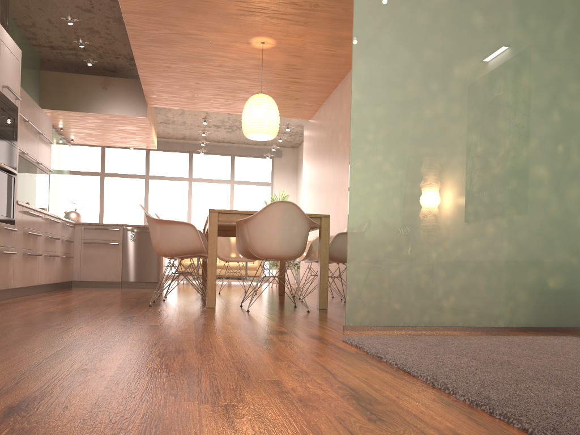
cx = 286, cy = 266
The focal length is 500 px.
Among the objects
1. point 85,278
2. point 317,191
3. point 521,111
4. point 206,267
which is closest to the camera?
point 521,111

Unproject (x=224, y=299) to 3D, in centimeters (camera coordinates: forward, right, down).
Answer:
(515, -64, 35)

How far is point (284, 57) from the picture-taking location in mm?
5811

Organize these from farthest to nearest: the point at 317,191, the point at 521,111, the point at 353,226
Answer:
1. the point at 317,191
2. the point at 521,111
3. the point at 353,226

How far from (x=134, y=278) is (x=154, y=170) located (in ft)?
18.7

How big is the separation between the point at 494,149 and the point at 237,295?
373cm

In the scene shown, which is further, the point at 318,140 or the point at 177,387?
the point at 318,140

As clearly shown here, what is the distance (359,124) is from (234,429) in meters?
2.17

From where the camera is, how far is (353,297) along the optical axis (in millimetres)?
2811

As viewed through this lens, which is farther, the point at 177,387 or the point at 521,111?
the point at 521,111

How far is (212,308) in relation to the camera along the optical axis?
13.3 ft

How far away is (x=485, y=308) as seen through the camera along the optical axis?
117 inches

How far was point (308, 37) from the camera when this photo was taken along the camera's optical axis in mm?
5296

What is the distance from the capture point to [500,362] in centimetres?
182

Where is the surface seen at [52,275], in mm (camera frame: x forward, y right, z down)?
(5833, -2730, 111)

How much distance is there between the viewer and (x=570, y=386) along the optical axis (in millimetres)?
1450

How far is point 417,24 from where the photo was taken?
2.88 meters

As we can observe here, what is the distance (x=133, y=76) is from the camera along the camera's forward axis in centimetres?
812

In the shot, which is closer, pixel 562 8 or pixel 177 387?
pixel 177 387

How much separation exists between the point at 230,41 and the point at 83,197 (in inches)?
299

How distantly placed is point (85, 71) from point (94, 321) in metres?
6.46

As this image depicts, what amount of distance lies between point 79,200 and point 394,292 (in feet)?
34.6

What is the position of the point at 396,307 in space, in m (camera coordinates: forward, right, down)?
(2.86, 0.63, 0.24)
